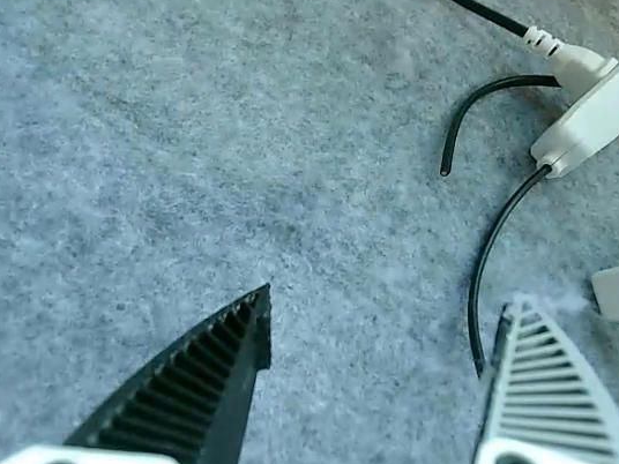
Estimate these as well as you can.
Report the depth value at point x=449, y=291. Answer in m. 0.19 m.
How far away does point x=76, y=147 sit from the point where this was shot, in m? 0.16 m.
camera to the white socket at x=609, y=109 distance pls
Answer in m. 0.21 m.
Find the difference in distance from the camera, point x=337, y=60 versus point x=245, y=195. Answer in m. 0.03 m.
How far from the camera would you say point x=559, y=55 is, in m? 0.23 m.
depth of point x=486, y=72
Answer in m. 0.24 m.
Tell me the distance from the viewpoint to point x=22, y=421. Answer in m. 0.13 m.
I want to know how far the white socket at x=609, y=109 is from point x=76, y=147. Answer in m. 0.19 m.
